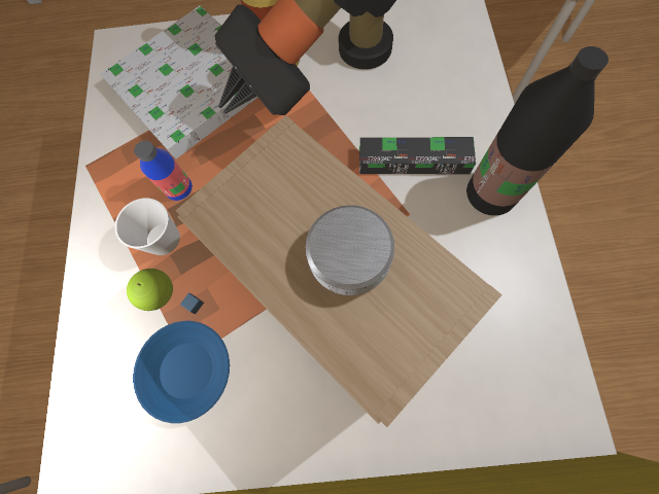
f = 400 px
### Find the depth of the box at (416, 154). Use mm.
692

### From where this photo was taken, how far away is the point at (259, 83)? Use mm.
580

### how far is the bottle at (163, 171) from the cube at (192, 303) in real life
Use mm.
218

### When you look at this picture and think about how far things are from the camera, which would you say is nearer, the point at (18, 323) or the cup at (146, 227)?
cup at (146, 227)

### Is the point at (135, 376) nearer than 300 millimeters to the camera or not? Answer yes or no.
No

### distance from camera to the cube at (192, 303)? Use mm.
645

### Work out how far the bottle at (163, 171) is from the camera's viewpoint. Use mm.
644

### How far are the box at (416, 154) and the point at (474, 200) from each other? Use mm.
125

